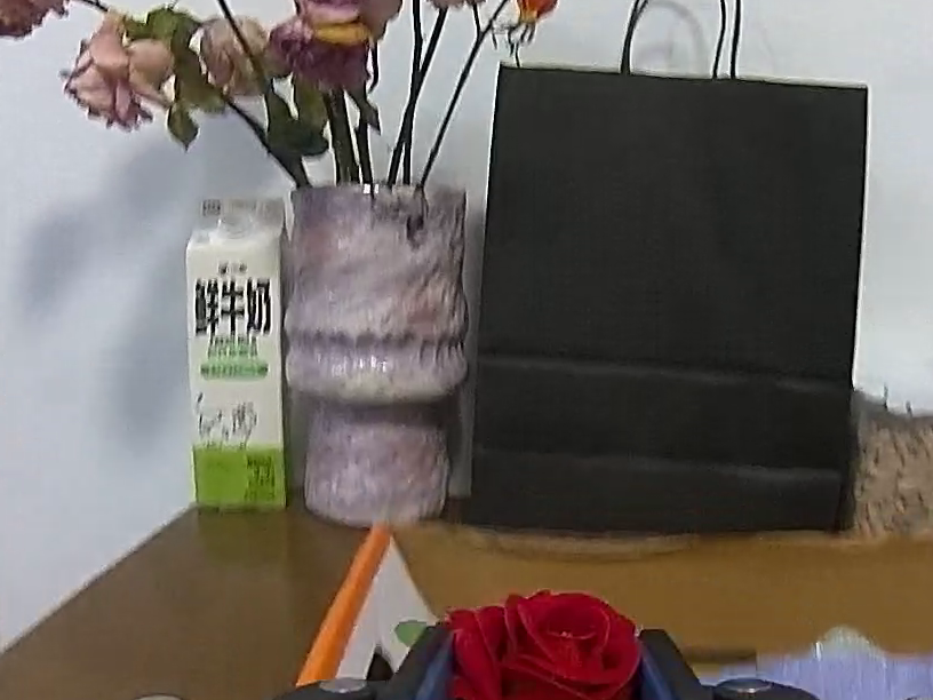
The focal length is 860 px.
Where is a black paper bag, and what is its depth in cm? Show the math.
Pixel: (671, 228)
Edges: (486, 234), (859, 253)
Size in the image = √((859 − 486)² + (253 − 234)²) = 373 px
Physical size ≈ 24.9 cm
Distance = focal length × physical size ÷ size in the image = 860 × 24.9 ÷ 373 = 57.4 cm
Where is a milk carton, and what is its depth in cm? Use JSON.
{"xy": [233, 253], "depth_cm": 58.6}
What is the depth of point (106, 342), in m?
0.71
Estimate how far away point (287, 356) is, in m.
0.60
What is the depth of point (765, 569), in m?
0.42
